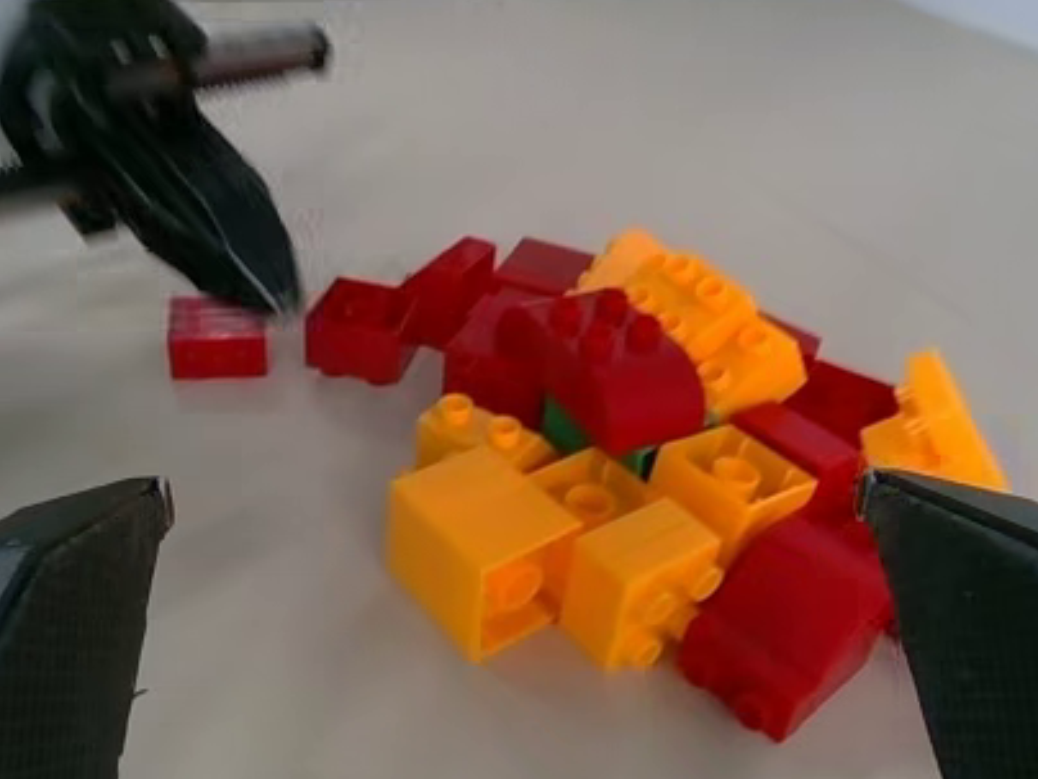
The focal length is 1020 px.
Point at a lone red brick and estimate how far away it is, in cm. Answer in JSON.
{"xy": [217, 335], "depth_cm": 31.1}
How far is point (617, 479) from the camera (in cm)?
26.2
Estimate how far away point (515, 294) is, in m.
0.32
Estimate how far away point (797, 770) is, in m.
0.22
